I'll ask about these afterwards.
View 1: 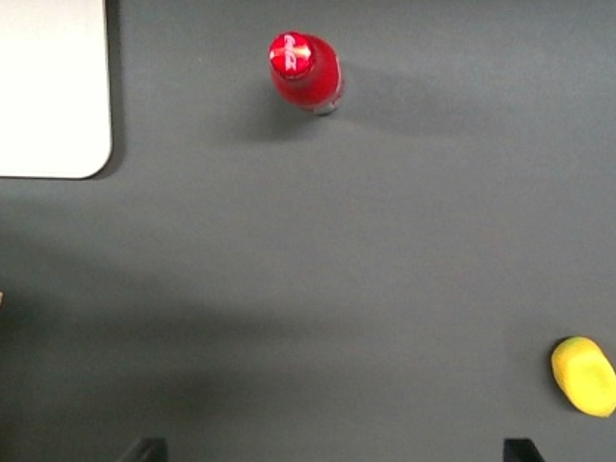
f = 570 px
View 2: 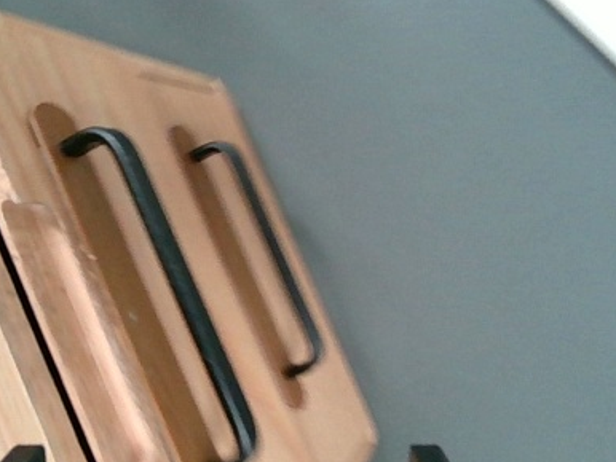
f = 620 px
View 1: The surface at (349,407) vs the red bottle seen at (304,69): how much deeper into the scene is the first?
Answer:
215 mm
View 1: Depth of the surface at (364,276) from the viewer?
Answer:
566 mm
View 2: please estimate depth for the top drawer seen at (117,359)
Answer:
245 mm
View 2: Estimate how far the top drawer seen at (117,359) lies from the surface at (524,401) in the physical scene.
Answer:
363 mm
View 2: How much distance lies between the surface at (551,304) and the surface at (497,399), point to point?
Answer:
88 mm
